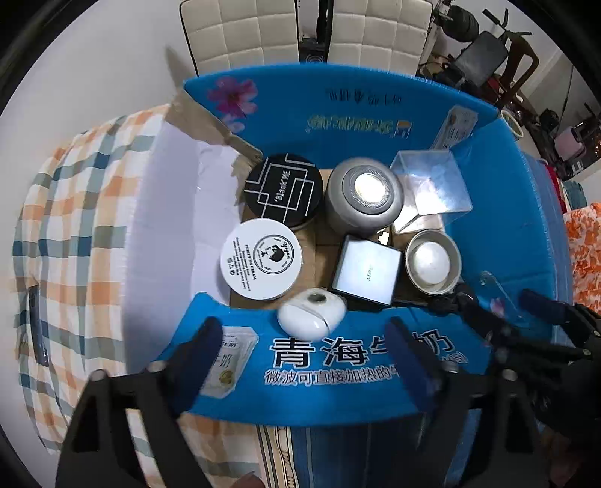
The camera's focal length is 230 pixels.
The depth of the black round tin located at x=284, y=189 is 19.9 centimeters.
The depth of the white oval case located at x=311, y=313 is 16.8 centimeters.
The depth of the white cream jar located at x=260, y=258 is 17.7 centimeters.
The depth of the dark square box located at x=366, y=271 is 18.8 centimeters.
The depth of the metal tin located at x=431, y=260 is 19.1 centimeters.
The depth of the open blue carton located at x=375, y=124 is 18.8 centimeters.
